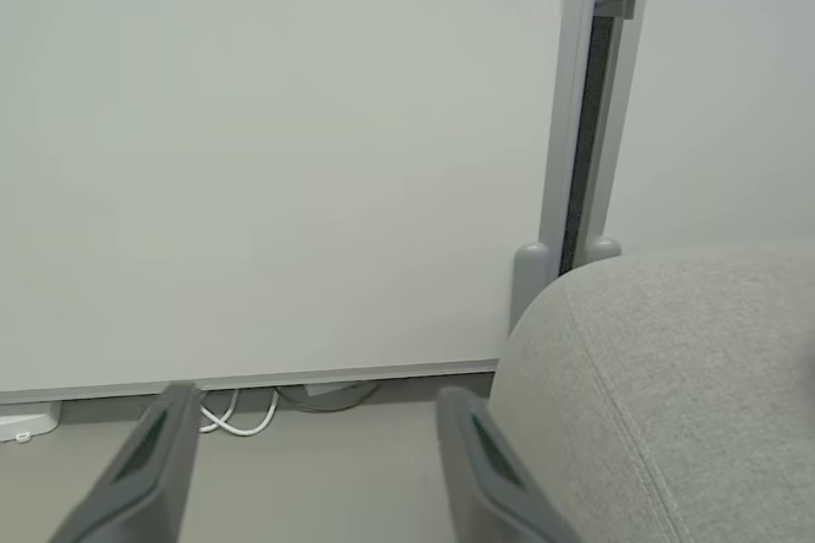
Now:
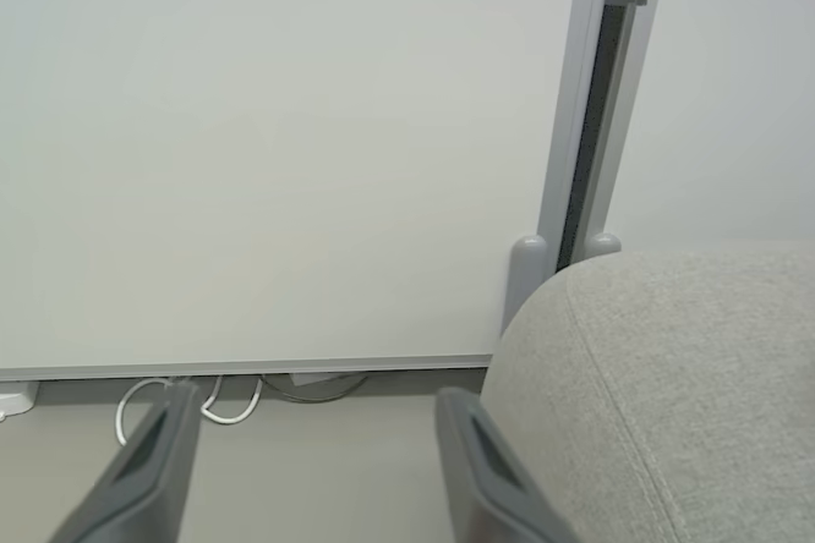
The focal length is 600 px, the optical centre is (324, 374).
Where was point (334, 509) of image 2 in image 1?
[352, 514]
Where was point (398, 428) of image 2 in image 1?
[406, 434]
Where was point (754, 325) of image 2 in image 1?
[740, 322]
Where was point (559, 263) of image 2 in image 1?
[561, 269]
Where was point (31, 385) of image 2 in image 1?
[54, 405]
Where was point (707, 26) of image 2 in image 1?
[693, 35]
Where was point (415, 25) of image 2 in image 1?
[412, 47]
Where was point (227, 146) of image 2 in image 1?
[236, 169]
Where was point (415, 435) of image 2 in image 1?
[421, 440]
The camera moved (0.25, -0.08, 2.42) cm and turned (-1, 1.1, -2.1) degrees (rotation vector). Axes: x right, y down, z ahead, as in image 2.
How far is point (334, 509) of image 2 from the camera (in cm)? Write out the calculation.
Match in image 1: (352, 514)
Lens distortion: small
Without the rotation = (352, 514) rotated by (1, -1.1, 2.1) degrees = (335, 504)
Disparity in y = 504 - 509 = -5 px, too small to triangulate
Estimated depth: about 67.8 cm
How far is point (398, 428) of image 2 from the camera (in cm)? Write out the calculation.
Match in image 1: (406, 434)
Lens distortion: small
Without the rotation = (406, 434) rotated by (1, -1.1, 2.1) degrees = (392, 426)
Disparity in x = 392 - 398 = -6 px, too small to triangulate
Estimated depth: about 78.3 cm
